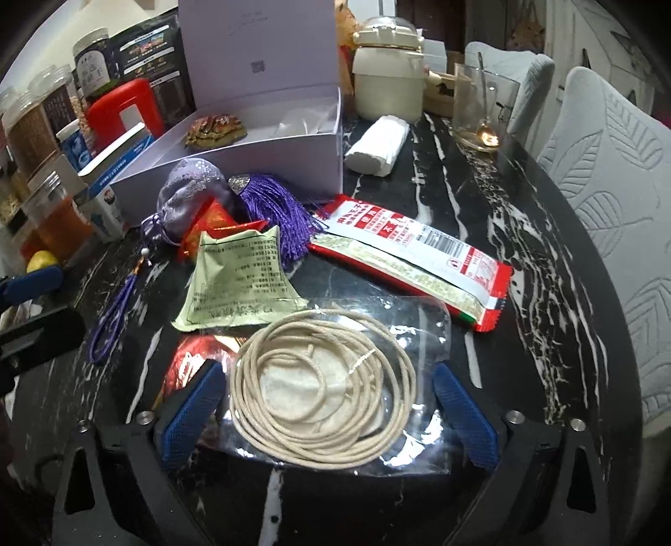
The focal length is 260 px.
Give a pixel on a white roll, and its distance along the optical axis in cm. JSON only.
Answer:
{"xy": [377, 145], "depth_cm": 21.5}

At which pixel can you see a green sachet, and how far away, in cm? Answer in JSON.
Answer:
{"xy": [238, 286], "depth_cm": 12.9}

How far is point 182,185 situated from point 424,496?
232 mm

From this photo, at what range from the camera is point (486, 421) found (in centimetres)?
6.3

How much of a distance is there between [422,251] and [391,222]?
0.104ft

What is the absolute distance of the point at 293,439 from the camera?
0.092m

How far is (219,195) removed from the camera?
0.548ft

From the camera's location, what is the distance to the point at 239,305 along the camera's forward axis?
0.431ft

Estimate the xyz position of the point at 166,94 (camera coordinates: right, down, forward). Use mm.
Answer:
(-257, -301, 258)

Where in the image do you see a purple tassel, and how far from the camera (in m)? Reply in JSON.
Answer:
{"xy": [281, 214], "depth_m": 0.162}

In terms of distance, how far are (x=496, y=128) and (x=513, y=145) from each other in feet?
0.370

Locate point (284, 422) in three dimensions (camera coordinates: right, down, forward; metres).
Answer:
(-0.020, 0.058, 0.098)

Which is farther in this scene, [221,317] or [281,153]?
[281,153]

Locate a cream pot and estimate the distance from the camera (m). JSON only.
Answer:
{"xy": [387, 87], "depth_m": 0.247}

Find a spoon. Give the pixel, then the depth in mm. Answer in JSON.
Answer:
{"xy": [487, 134], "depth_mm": 237}

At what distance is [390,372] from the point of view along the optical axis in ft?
0.359

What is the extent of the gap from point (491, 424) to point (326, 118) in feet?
0.945

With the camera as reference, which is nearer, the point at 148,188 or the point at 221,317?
the point at 221,317

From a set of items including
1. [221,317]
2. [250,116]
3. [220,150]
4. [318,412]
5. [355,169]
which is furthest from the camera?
[250,116]

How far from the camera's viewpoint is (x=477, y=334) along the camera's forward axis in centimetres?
12.3

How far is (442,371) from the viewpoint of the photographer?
10.2 centimetres

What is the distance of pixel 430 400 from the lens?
10.6 cm

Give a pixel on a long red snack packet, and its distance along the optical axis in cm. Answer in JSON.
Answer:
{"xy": [411, 261], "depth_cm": 14.3}
